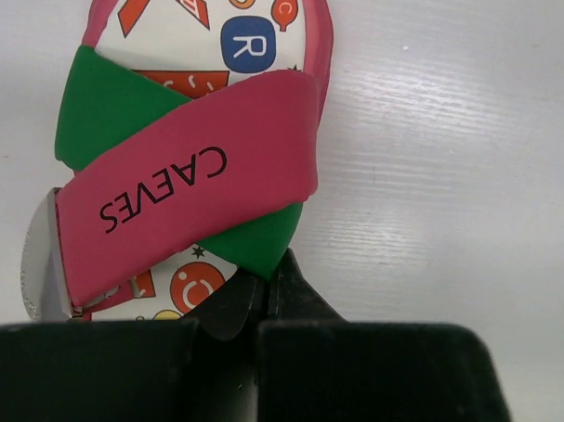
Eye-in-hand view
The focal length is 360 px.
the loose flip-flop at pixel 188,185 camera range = 115 mm
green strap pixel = 103,116
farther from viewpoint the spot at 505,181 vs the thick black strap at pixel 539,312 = Not found
